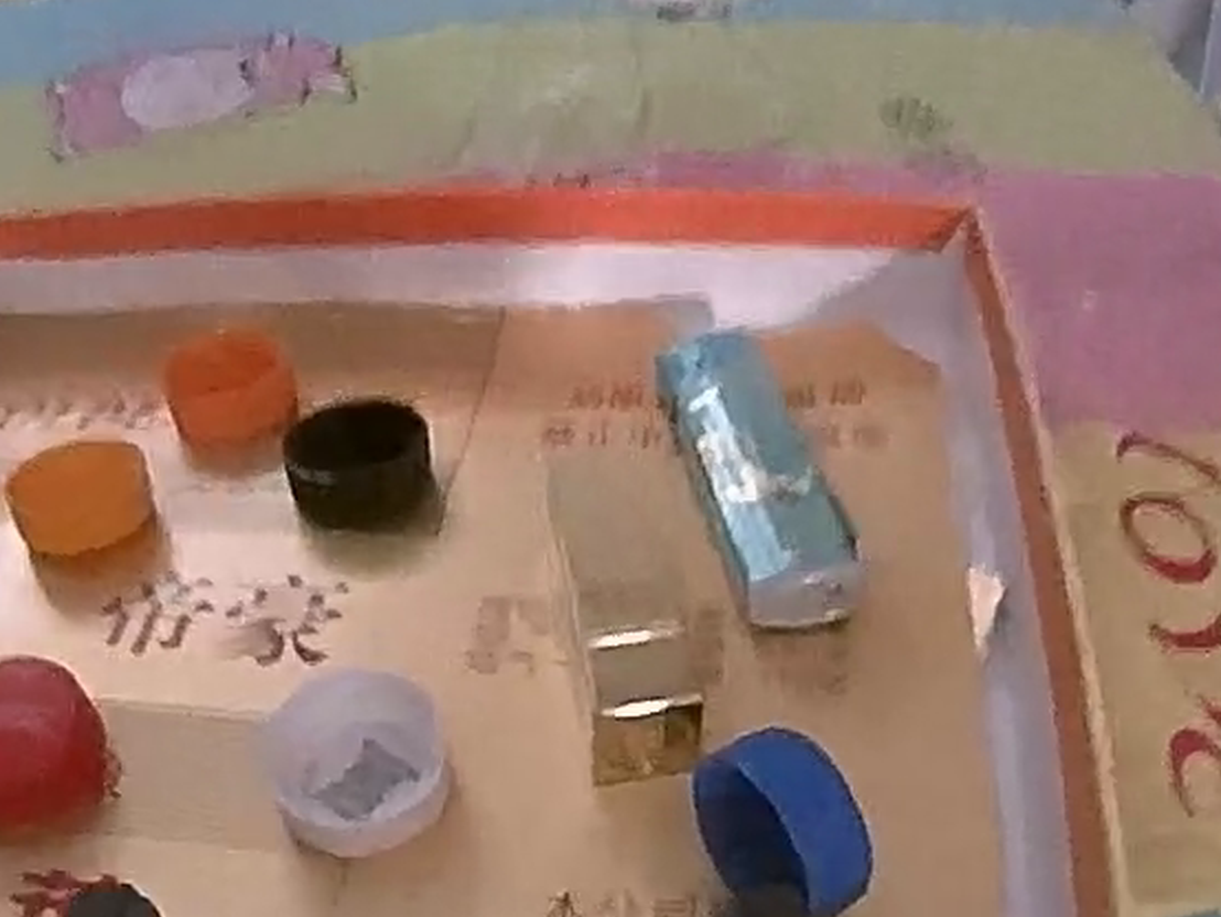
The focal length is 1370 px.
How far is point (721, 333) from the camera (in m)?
0.29
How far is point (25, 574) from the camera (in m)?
0.27
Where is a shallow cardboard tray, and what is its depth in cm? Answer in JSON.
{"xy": [1054, 600], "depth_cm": 20.2}
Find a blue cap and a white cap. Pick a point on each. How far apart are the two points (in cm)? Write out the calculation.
Blue cap: at (785, 810), depth ≈ 17.8 cm
White cap: at (355, 759), depth ≈ 21.5 cm
Gap in the image plane ≈ 6.0 cm
Depth gap = 21.5 - 17.8 = 3.7 cm
Straight-line distance = √(gap in the image plane² + depth gap²) = √(6.0² + 3.7²) = 7.0 cm
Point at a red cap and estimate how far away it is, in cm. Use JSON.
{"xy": [18, 737], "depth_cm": 22.4}
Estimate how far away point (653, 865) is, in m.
0.21
